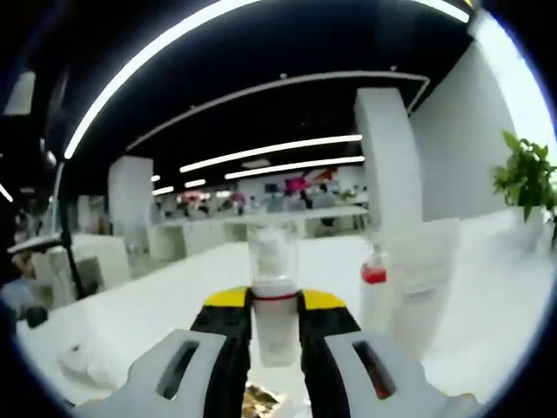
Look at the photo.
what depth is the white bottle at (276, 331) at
103 mm
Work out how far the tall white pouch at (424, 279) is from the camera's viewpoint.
75 mm
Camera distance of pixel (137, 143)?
3035 mm
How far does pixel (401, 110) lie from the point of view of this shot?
2051 mm
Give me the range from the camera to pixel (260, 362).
186 mm
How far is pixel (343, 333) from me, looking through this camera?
62 mm
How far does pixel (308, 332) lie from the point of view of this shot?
67 mm
